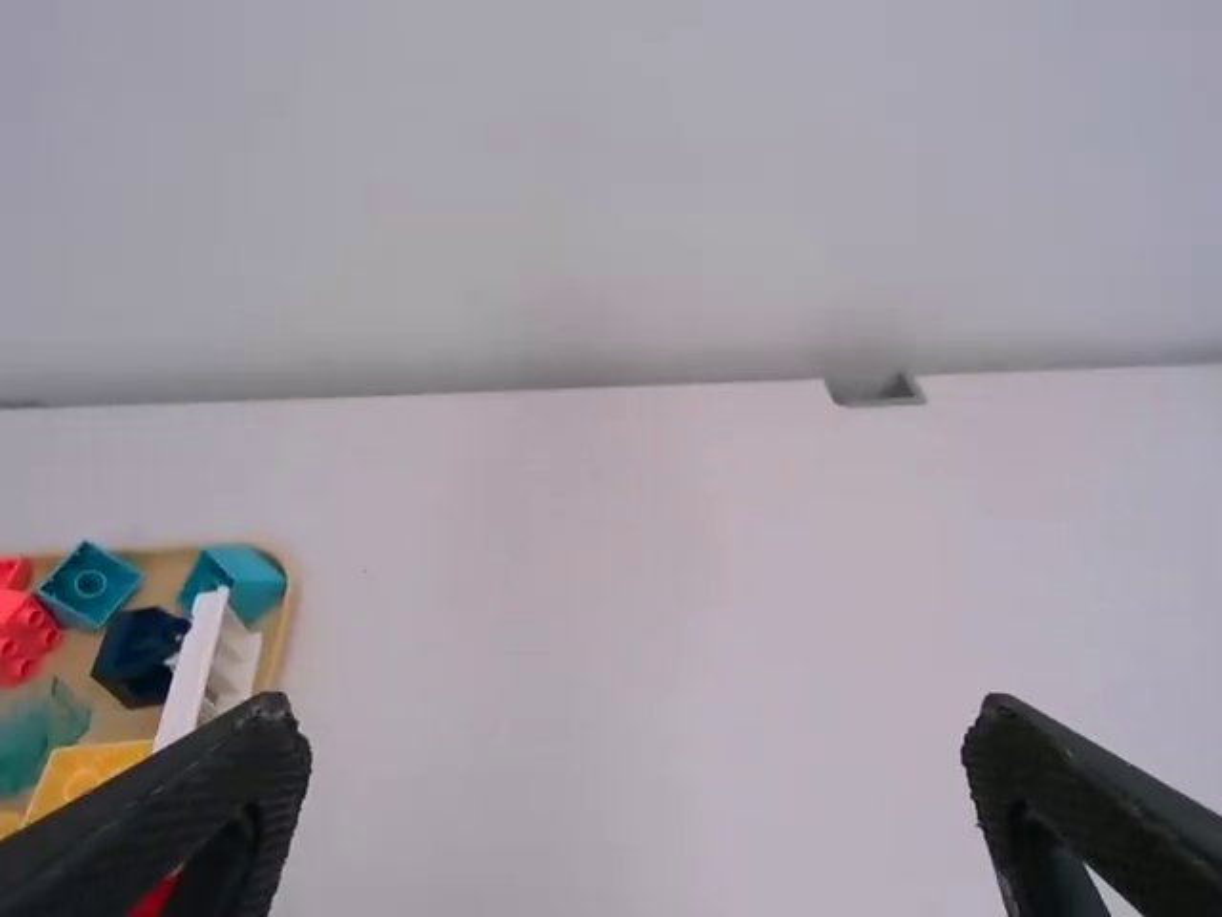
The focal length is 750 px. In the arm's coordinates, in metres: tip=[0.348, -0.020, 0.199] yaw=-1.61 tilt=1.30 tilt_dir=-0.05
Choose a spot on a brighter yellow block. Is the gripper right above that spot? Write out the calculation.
Brighter yellow block: pixel (79, 768)
Going straight down, the gripper lands: below the image
Error right in the image ≈ -0.212 m
Error up in the image ≈ 0.091 m
Image right, in the arm's axes = (cos(yaw), sin(yaw)) = (cos(-1.61), sin(-1.61)) = (-0.039, -0.999)
Image up, in the arm's axes = (-sin(yaw), cos(yaw)) = (0.999, -0.039)
Move = error right · image right + error up · image up = -0.212 · (-0.039, -0.999) + 0.091 · (0.999, -0.039) = (0.099, 0.208) m
Goal = tip + move = (0.348, -0.020) + (0.099, 0.208) = (0.447, 0.188) m
Length of the move = √(0.099² + 0.208²) = 0.230 m
Lined up (within 0.02 m)? 0.230 ≥ 0.02, so no
